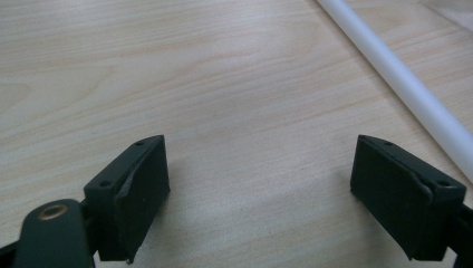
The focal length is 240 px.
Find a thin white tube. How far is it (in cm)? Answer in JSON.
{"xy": [444, 126], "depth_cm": 11.8}
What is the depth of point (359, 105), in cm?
12.7
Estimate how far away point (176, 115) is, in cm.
12.3
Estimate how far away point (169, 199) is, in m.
0.102
